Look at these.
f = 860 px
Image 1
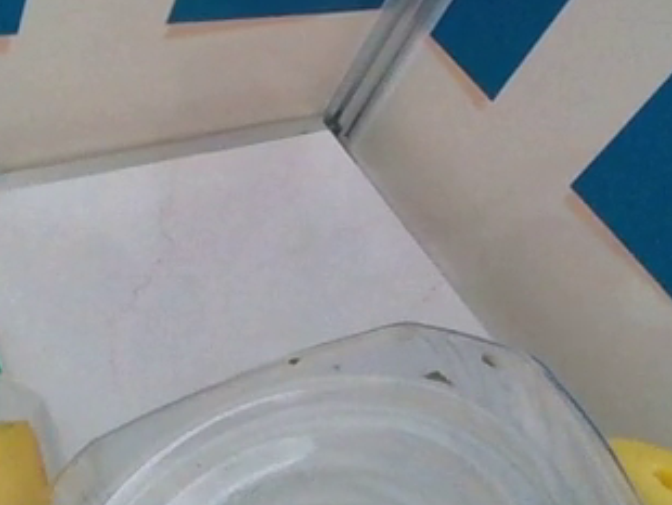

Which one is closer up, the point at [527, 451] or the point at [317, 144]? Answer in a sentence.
The point at [527, 451] is closer.
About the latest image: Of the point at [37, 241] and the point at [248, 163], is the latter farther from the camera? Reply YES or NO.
YES.
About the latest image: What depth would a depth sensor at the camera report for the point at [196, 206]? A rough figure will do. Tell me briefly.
Looks like 29 inches.
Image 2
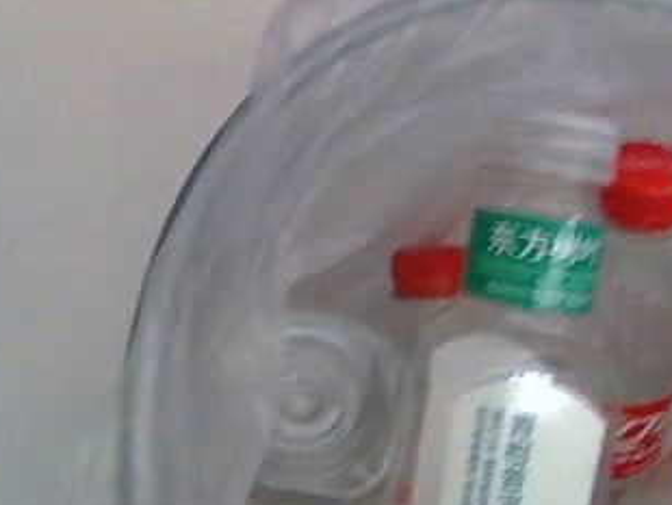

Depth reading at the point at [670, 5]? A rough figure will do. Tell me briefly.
Roughly 9 inches from the viewpoint.
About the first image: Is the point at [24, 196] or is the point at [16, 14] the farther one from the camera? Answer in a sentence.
The farther one is the point at [24, 196].
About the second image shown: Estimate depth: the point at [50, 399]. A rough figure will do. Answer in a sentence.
The point at [50, 399] sits about 17 inches away.
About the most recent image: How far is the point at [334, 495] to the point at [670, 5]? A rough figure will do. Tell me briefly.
~7 inches
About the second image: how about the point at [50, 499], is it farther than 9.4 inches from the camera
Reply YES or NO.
YES.
